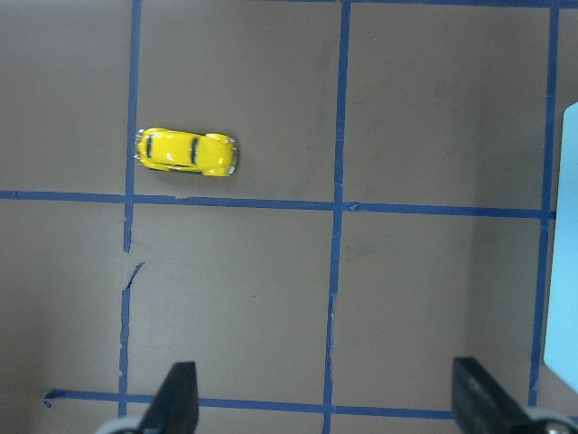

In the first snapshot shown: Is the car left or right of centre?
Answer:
Left.
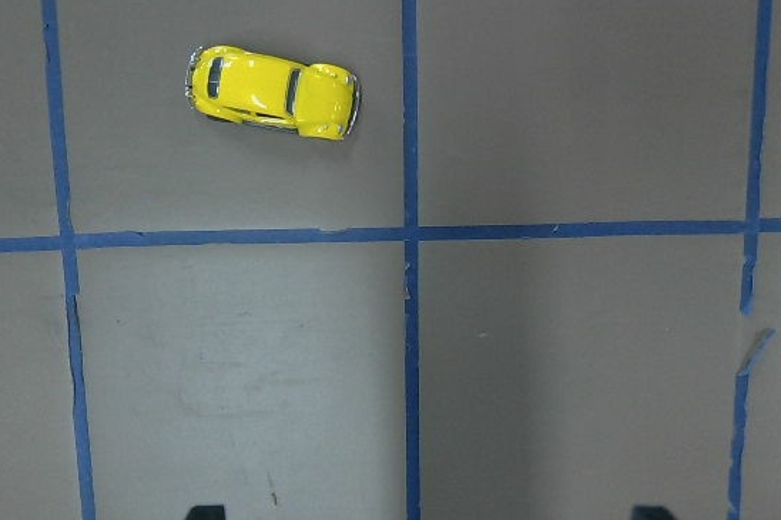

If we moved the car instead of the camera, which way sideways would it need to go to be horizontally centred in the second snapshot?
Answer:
Right.
